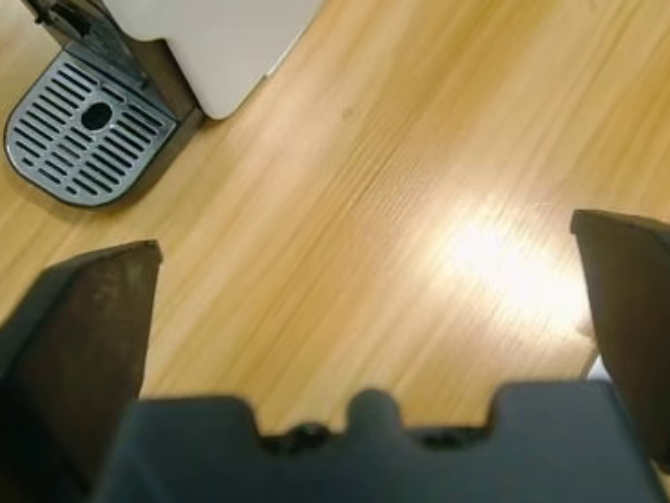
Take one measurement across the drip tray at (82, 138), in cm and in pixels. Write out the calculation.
Real size ≈ 8.3 cm
Edge pixels: (23, 99), (141, 172)
Apparent size = √((141 - 23)² + (172 - 99)²) = 139 px
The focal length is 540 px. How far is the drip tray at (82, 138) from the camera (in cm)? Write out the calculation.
Distance from the camera = focal length × real size / apparent size = 540 × 8.3 / 139 = 32.2 cm
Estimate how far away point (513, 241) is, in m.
0.344
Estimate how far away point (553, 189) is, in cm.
35.1
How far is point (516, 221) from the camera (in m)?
0.346
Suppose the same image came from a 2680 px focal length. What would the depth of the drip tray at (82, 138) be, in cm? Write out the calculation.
Distance from the camera = focal length × real size / apparent size = 2680 × 8.3 / 139 = 160.0 cm
